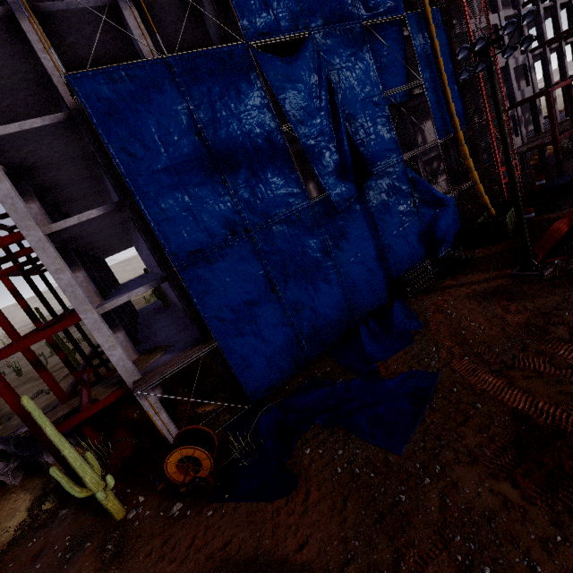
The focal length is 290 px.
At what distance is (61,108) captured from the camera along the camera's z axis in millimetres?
18188

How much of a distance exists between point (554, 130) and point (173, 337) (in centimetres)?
3460

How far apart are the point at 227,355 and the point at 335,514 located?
7817 millimetres

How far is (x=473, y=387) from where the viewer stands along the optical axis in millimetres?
10430

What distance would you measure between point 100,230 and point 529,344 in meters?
21.8

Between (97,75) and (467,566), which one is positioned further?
(97,75)

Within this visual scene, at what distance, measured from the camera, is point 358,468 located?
30.8 ft

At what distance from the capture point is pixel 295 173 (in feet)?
50.0

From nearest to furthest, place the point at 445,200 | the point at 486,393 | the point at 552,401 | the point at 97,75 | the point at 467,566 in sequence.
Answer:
the point at 467,566, the point at 552,401, the point at 486,393, the point at 97,75, the point at 445,200

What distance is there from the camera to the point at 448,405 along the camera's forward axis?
10117 mm

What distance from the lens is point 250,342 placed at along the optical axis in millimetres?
14555

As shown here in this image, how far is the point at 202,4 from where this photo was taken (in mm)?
14430

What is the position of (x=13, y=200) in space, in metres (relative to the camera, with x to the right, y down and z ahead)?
(-10.90, -3.45, 11.45)

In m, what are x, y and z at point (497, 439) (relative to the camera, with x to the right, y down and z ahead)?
(6.27, 4.54, 8.52)

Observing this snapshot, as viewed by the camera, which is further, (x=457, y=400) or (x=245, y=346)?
(x=245, y=346)

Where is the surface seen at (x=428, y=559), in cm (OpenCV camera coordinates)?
(332, 637, 670)

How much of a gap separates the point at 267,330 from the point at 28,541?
14.1 m

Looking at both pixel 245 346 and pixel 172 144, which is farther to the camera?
pixel 245 346

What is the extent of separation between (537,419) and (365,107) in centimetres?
1725

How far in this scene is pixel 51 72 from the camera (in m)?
11.8

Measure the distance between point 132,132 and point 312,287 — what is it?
1100cm

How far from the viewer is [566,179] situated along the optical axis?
23203mm

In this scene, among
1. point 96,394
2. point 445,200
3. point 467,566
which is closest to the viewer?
point 467,566
